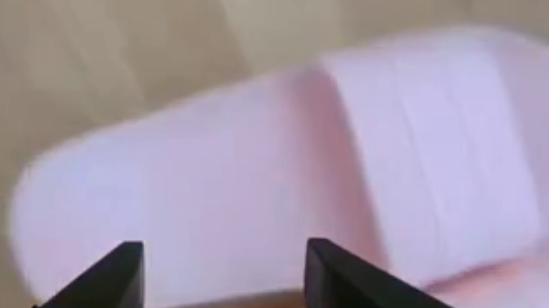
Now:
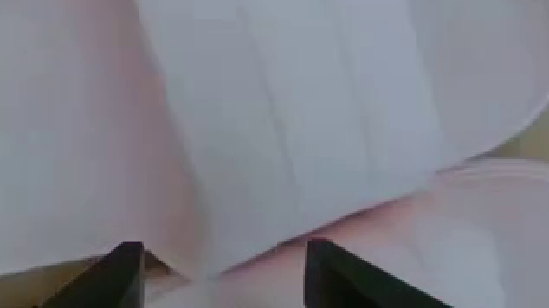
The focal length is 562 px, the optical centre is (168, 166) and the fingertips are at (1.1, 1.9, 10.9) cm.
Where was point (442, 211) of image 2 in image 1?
[545, 274]
